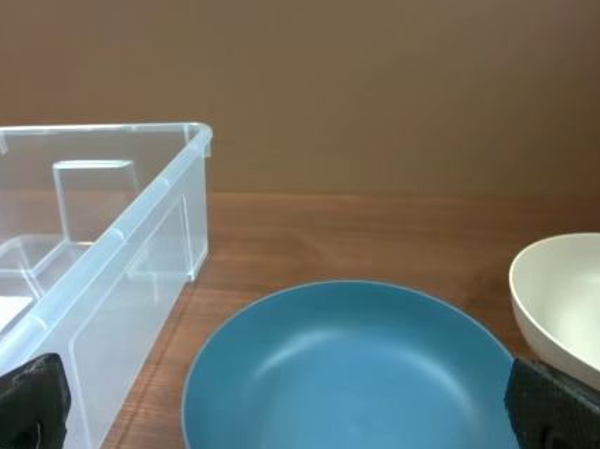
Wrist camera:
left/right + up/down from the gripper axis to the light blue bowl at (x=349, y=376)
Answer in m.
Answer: Right 0.035 m and down 0.175 m
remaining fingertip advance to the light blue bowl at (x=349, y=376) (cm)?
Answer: 17.9 cm
